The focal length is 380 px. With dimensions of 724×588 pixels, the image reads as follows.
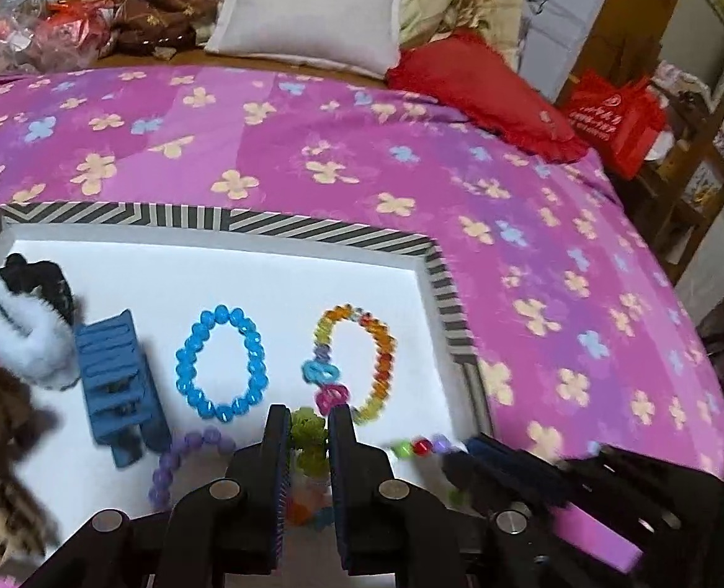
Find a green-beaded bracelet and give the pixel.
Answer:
(308, 429)

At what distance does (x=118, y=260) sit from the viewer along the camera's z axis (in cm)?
22.1

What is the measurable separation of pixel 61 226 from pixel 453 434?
30.1cm

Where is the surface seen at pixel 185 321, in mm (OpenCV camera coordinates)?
(-106, 16, 211)

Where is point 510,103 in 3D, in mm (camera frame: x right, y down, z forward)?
(289, -358, 617)

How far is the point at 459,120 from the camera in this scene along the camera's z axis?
0.578 meters

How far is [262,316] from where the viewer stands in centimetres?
23.2

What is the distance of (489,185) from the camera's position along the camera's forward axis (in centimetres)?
45.9

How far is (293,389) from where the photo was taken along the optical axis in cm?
20.8

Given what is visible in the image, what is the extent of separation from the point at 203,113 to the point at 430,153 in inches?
10.99

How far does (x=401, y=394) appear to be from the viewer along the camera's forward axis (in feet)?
0.751

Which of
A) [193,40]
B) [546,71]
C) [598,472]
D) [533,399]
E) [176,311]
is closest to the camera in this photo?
[598,472]

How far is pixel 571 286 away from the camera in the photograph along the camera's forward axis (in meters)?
0.378

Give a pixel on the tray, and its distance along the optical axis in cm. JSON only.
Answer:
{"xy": [212, 219], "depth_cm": 23.5}

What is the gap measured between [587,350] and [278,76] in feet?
1.762

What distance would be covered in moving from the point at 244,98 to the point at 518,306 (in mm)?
390

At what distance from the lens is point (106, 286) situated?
20.7cm

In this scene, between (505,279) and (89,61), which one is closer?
(505,279)

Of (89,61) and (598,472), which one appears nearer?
(598,472)
